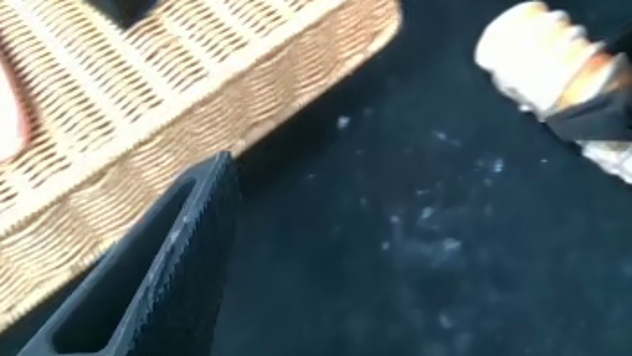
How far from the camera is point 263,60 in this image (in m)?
0.285

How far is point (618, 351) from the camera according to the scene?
0.265 meters

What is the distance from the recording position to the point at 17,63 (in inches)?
14.15

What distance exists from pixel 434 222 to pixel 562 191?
0.244 feet

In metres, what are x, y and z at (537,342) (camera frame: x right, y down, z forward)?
(0.109, 0.081, 0.272)

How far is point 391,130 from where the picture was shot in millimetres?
331

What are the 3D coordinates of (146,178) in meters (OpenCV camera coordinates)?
(-0.078, 0.001, 0.291)

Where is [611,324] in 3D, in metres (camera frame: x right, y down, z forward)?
(0.148, 0.074, 0.271)

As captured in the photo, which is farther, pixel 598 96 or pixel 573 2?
pixel 573 2

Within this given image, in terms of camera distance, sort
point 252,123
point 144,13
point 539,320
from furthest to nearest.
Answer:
point 144,13, point 252,123, point 539,320

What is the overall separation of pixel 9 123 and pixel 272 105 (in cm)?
13.0

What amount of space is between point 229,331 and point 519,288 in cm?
14.5

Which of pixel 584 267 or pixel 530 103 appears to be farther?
pixel 530 103

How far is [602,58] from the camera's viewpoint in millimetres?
300

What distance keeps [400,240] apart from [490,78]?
119 mm

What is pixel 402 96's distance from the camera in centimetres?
34.1

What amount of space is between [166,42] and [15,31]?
0.286 ft

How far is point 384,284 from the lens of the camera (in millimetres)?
292

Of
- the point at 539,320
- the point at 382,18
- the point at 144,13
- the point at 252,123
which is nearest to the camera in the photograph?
the point at 539,320

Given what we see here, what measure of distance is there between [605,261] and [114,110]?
0.918 feet

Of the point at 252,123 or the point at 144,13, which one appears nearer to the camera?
the point at 252,123

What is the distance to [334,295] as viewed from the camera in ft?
0.957

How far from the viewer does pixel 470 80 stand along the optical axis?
0.343 metres
